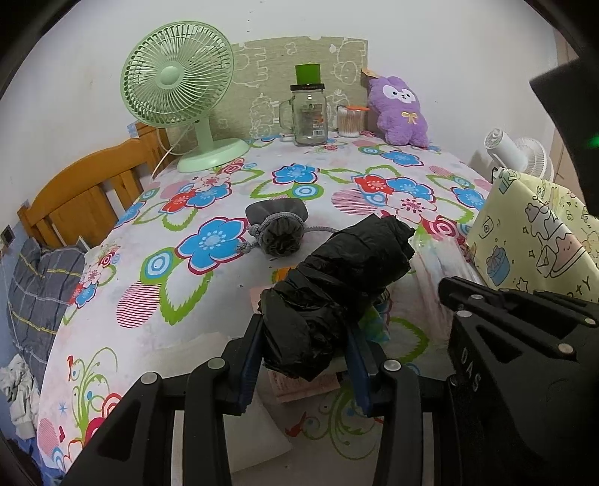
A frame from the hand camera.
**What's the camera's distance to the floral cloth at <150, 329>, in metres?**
0.16

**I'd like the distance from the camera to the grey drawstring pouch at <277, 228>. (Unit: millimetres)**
188

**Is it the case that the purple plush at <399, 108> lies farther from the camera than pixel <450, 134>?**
no

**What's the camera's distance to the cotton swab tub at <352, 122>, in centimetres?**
47

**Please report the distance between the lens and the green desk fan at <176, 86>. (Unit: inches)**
10

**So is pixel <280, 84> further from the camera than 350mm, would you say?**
yes

